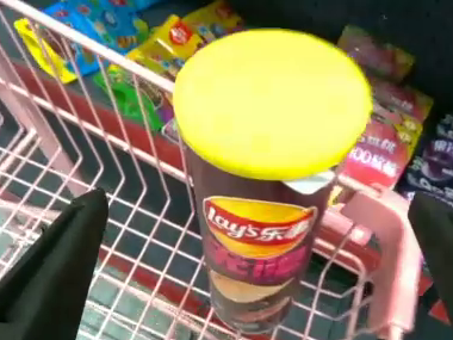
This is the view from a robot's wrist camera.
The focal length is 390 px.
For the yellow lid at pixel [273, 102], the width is 6.9 cm.
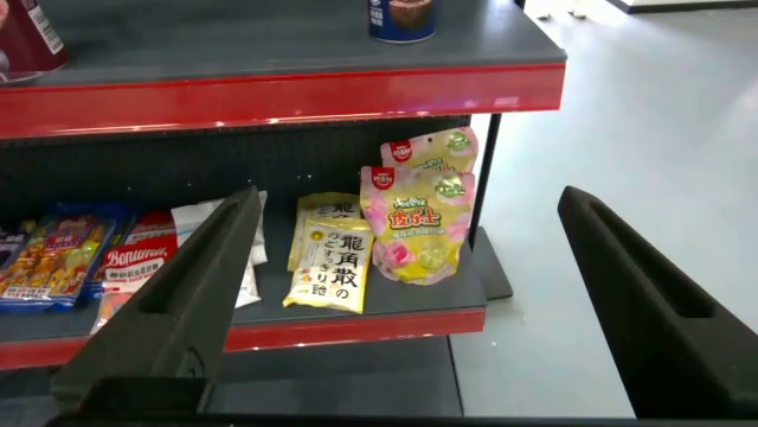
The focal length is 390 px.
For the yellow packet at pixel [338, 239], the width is 11.7 cm.
